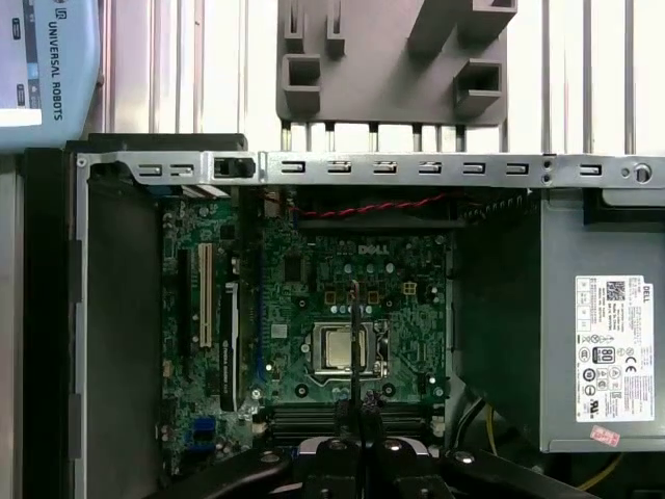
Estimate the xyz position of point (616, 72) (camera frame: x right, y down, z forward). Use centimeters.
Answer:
(26.5, -17.0, 37.8)

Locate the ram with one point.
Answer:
(356, 334)

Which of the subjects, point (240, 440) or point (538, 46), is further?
point (538, 46)

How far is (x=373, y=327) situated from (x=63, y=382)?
0.228 metres

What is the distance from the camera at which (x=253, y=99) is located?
1.220 feet

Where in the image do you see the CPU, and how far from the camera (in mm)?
[338,348], 351 mm

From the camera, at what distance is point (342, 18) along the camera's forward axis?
36.5cm

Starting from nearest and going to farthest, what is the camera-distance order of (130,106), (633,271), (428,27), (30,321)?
(30,321) → (633,271) → (428,27) → (130,106)

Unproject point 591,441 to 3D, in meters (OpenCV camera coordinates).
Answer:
(0.139, 0.099, 0.217)

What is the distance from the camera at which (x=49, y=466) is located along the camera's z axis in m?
0.197

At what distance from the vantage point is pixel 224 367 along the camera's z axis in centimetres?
28.4

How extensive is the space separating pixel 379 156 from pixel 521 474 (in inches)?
5.66

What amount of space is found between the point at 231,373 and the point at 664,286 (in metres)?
0.264

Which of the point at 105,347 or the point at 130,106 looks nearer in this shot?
the point at 105,347

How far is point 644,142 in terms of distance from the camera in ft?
1.235

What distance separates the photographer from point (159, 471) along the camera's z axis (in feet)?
1.113

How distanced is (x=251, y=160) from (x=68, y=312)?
4.58 inches

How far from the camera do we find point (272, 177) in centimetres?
19.9

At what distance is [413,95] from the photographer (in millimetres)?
368
